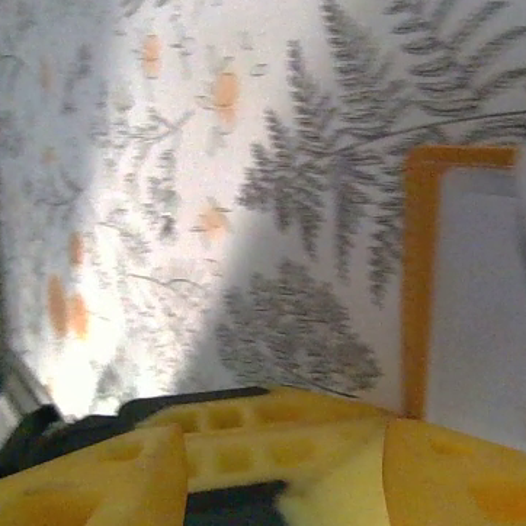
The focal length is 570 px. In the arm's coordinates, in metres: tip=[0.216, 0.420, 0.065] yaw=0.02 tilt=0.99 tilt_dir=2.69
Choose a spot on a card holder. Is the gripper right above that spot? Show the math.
Card holder: pixel (416, 281)
Where the gripper would land: (467, 388)
Gap right in the image ≈ -0.014 m
Gap up in the image ≈ 0.022 m
Image right, in the arm's axes = (cos(yaw), sin(yaw)) = (cos(0.02), sin(0.02)) = (1.000, 0.020)
Image up, in the arm's axes = (-sin(yaw), cos(yaw)) = (-0.020, 1.000)
Move = gap right · image right + gap up · image up = -0.014 · (1.000, 0.020) + 0.022 · (-0.020, 1.000) = (-0.014, 0.022) m
New position = tip + move = (0.216, 0.420) + (-0.014, 0.022) = (0.202, 0.442) m
Distance to move = √((-0.014)² + 0.022²) = 0.026 m
Lined up (within 0.02 m)? 0.026 ≥ 0.02, so no
